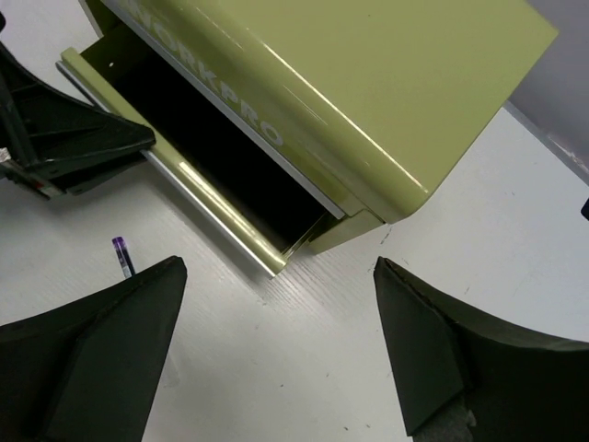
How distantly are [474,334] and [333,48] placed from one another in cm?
14.8

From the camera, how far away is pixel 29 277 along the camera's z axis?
1.047 ft

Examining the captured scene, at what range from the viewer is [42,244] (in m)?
0.325

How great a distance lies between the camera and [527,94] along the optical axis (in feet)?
1.436

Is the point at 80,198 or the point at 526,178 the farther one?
the point at 526,178

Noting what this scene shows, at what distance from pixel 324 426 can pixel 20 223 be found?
338mm

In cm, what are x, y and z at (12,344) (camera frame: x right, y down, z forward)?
(-4.8, 2.0, 6.0)

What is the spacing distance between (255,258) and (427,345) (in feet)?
0.657

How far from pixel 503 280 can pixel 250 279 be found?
0.906 ft

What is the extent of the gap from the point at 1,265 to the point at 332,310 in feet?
1.002

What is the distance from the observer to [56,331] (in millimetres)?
74

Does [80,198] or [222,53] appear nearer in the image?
[222,53]

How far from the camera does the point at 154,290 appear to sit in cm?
11.9

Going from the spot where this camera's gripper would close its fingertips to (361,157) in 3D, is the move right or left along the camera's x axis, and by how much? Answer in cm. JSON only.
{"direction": "right", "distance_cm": 3.8}

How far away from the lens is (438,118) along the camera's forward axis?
0.174 m

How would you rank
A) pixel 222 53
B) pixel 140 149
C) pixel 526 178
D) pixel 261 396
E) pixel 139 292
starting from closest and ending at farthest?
1. pixel 139 292
2. pixel 222 53
3. pixel 140 149
4. pixel 261 396
5. pixel 526 178

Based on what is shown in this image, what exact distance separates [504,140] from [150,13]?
40.1 centimetres

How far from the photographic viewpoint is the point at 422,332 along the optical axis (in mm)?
99

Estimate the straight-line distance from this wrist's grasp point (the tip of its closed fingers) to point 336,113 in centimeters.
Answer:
7.7

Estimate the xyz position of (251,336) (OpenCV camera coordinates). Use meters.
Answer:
(-0.041, 0.104, 0.341)

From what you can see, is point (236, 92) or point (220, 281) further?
point (220, 281)

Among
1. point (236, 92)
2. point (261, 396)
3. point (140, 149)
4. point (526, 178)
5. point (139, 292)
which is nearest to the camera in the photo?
point (139, 292)

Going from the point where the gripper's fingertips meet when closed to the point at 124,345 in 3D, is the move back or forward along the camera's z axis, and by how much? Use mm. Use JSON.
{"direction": "back", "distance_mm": 51}

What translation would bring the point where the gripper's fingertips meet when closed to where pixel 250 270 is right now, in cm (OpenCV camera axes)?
(-3.7, 2.6, 20.2)

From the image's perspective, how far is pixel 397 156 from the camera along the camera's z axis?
0.168 m

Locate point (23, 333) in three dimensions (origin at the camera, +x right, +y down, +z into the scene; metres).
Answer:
(-0.054, 0.021, 0.071)

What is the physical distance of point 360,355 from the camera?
13.93 inches
